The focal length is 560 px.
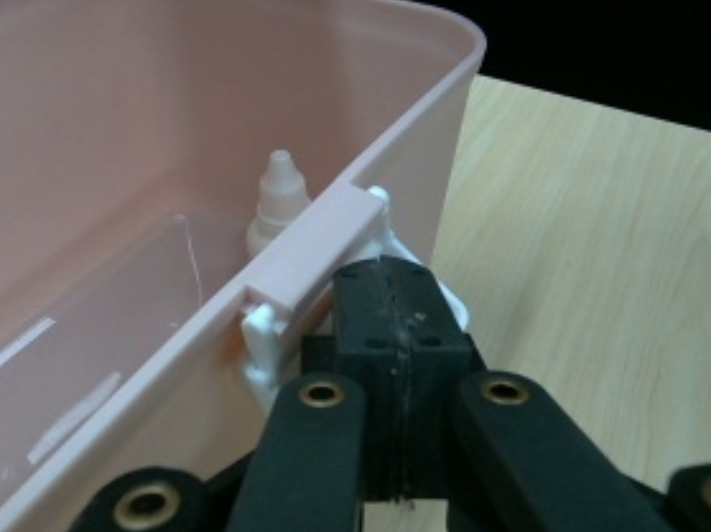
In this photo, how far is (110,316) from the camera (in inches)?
9.50

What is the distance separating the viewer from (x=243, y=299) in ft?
0.293

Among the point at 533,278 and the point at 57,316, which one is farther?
the point at 533,278

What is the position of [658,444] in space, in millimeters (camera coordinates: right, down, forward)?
(115, 68, 214)

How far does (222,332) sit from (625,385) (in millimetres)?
199

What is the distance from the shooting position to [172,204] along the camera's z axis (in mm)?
286

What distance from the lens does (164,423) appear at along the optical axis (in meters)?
0.085

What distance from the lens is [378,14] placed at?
179 millimetres

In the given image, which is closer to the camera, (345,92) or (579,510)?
(579,510)

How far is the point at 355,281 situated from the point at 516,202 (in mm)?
244

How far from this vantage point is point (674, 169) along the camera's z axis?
34.2 centimetres

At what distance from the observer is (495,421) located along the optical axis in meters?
0.065

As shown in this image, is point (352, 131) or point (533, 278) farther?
point (533, 278)

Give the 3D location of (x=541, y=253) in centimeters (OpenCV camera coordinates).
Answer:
(9.4, -0.7, 28.6)

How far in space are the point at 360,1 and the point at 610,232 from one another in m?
0.192

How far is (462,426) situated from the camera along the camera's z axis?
6.9cm

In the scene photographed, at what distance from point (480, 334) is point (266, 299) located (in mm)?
175

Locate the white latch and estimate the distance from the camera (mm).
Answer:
[271, 334], 88 mm
